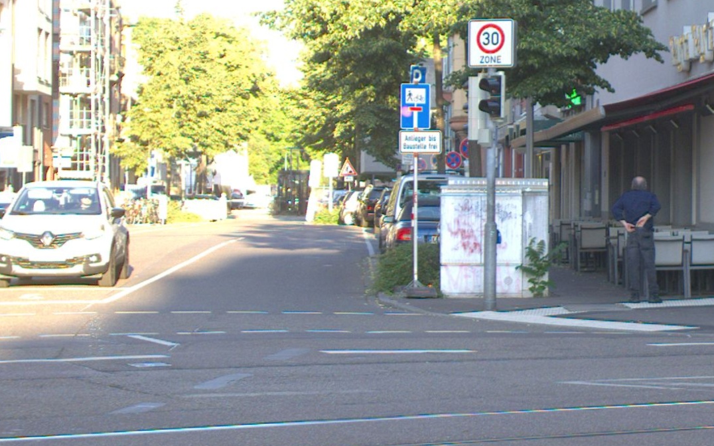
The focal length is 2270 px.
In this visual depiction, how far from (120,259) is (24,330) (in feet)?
30.1

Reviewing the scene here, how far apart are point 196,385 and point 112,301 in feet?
41.8

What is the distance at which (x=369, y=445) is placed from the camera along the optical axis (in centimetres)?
1303

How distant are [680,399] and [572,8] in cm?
1788

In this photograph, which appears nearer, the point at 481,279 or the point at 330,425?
the point at 330,425

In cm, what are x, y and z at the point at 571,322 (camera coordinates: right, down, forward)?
(257, 118, 2720)

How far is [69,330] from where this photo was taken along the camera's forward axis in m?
24.0

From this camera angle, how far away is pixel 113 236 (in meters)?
33.4

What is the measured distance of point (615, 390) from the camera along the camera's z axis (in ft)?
54.3

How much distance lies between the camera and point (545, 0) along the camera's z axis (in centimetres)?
3274

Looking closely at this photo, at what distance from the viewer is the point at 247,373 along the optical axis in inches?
727

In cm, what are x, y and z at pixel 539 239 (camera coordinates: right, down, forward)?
(252, 24, 3139)

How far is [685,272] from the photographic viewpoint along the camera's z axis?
1218 inches

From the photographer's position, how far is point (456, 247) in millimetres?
34338

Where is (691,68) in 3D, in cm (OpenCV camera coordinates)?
(554, -254, 3747)

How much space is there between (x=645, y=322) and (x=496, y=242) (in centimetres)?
482

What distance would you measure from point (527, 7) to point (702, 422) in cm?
1829

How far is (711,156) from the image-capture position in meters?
35.8

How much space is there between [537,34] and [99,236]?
27.0 ft
